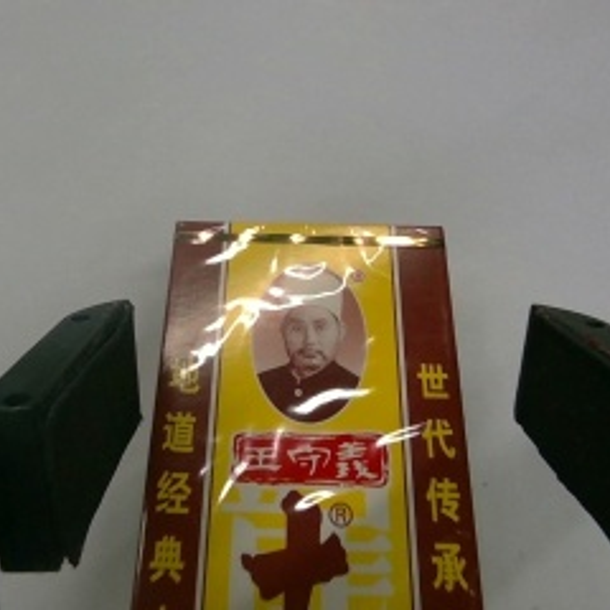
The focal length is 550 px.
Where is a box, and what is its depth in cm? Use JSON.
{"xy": [308, 496], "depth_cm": 9.8}
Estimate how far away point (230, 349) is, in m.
0.11
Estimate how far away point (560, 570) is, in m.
0.11
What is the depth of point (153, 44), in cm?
17.7
